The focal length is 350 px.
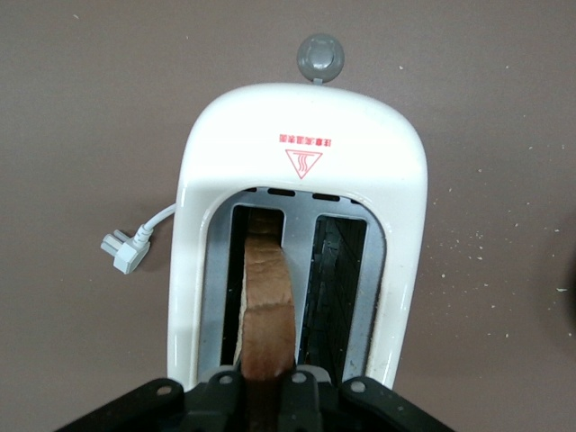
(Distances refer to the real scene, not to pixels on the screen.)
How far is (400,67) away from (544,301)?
10.64 inches

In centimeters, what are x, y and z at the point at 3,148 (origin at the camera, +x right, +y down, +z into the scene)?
(-26.9, -6.7, 32.4)

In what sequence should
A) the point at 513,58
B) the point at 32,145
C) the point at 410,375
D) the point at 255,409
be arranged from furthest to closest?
1. the point at 410,375
2. the point at 32,145
3. the point at 513,58
4. the point at 255,409

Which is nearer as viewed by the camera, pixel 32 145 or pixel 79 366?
pixel 32 145

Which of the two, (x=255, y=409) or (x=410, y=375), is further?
(x=410, y=375)

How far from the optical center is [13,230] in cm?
33.9

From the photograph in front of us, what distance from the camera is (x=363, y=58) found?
305 mm

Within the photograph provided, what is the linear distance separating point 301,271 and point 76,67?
0.943 feet

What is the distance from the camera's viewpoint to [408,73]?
30.7cm

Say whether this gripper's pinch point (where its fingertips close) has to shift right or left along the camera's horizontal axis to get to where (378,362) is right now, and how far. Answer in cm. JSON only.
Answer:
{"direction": "right", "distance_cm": 5.6}

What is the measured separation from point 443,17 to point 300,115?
225mm

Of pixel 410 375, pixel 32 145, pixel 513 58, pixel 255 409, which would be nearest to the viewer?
pixel 255 409

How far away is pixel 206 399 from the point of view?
107 millimetres

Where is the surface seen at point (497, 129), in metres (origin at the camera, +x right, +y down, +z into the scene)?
(0.188, -0.082, 0.315)

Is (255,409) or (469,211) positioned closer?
(255,409)

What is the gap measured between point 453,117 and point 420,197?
18.6 cm

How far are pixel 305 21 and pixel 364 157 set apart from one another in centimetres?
19.9

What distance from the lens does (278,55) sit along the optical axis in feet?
1.001

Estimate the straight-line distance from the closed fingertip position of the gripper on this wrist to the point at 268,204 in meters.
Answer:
0.070

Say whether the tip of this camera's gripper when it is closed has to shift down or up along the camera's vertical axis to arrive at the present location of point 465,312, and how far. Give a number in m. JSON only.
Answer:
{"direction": "down", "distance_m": 0.032}

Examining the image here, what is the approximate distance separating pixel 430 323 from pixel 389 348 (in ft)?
0.642

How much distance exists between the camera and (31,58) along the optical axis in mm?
308

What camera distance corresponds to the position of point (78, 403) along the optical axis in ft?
1.233

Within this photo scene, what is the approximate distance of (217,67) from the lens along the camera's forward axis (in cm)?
30.8

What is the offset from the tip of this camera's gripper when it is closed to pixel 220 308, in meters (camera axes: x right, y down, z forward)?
(-0.027, -0.016, 0.018)

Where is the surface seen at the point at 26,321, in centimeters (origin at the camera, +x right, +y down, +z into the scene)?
(-27.3, 10.6, 35.8)

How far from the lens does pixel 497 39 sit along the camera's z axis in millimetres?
300
